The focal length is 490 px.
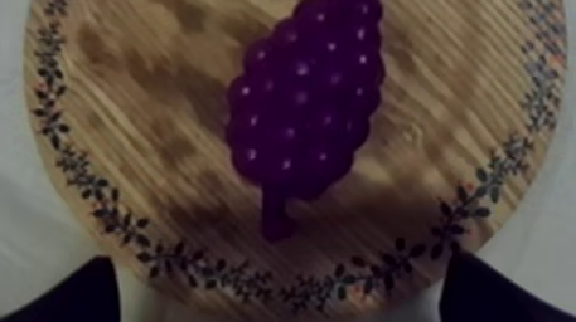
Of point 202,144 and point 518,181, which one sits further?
point 202,144

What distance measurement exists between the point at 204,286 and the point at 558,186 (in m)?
0.219

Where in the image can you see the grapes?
[308,103]

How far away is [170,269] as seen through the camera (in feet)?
0.962

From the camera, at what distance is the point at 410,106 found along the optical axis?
10.14 inches

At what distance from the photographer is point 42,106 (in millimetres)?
299

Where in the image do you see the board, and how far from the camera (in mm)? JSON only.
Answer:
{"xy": [138, 67], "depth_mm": 293}

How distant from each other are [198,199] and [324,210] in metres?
0.077

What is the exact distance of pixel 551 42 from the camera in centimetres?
23.6

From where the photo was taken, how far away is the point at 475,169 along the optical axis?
9.92 inches

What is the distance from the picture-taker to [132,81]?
0.294 meters

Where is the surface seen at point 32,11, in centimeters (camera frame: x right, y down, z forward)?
(-17.9, -10.5, 29.7)

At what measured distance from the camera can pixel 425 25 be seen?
25.1cm

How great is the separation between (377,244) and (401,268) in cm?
2.0

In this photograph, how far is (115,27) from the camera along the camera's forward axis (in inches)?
11.49

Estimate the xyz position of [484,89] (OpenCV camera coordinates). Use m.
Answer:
(0.107, -0.038, 0.248)

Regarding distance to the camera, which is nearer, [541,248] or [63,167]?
[541,248]

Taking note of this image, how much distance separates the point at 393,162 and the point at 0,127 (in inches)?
11.07
